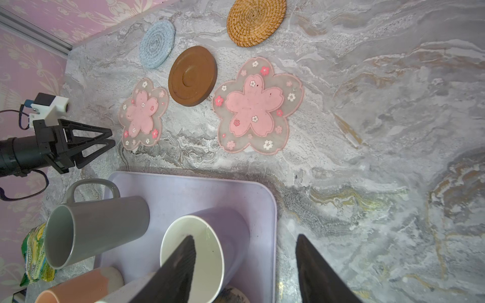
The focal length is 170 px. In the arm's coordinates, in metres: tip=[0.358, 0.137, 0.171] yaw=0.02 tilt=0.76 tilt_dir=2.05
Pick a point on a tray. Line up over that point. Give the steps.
Tray: at (175, 196)
Where the gripper would land: (286, 208)
Offset right in the image ≈ -0.196 m
Offset up in the image ≈ 0.012 m
Image right, in the arm's axes = (cos(yaw), sin(yaw)) = (cos(0.02), sin(0.02)) = (1.000, 0.020)
Image up, in the arm's axes = (-sin(yaw), cos(yaw)) = (-0.020, 1.000)
Move = offset right × image right + offset up × image up = -0.196 × (1.000, 0.020) + 0.012 × (-0.020, 1.000) = (-0.196, 0.008) m
Target = tip + move = (0.358, 0.137) + (-0.196, 0.008) = (0.162, 0.145) m
Distance to move = √((-0.196)² + 0.008²) = 0.196 m
Lined up before moving (within 0.02 m)? 0.196 ≥ 0.02, so no
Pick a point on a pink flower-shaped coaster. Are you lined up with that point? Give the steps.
Pink flower-shaped coaster: at (255, 101)
Where the gripper would land: (286, 208)
Offset right in the image ≈ -0.040 m
Offset up in the image ≈ 0.153 m
Image right, in the arm's axes = (cos(yaw), sin(yaw)) = (cos(0.02), sin(0.02)) = (1.000, 0.020)
Image up, in the arm's axes = (-sin(yaw), cos(yaw)) = (-0.020, 1.000)
Move = offset right × image right + offset up × image up = -0.040 × (1.000, 0.020) + 0.153 × (-0.020, 1.000) = (-0.043, 0.152) m
Target = tip + move = (0.358, 0.137) + (-0.043, 0.152) = (0.315, 0.289) m
Distance to move = √((-0.043)² + 0.152²) = 0.158 m
Lined up (within 0.02 m)? 0.158 ≥ 0.02, so no
